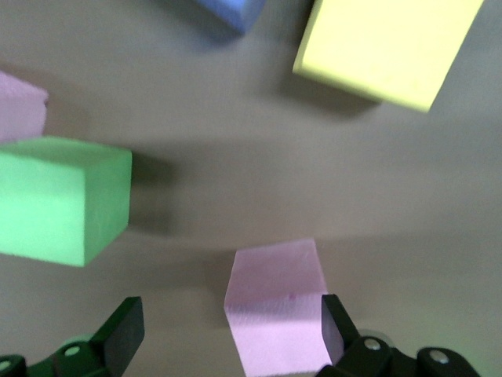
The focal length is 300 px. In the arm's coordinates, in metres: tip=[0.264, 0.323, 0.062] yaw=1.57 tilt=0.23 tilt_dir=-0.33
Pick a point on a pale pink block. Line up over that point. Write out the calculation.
Pale pink block: at (278, 302)
Going straight down, the gripper lands at: (244, 239)
Error right in the picture ≈ 0.024 m
Error up in the picture ≈ -0.005 m
Picture right, in the arm's axes = (cos(yaw), sin(yaw)) = (cos(1.57), sin(1.57)) = (0.001, 1.000)
Picture up, in the arm's axes = (-sin(yaw), cos(yaw)) = (-1.000, 0.001)
Move = error right × picture right + error up × picture up = 0.024 × (0.001, 1.000) + (-0.005) × (-1.000, 0.001) = (0.005, 0.024) m
New position = tip + move = (0.264, 0.323) + (0.005, 0.024) = (0.269, 0.347) m
Distance to move = √(0.005² + 0.024²) = 0.025 m
Already lined up (within 0.02 m)? 0.025 ≥ 0.02, so no
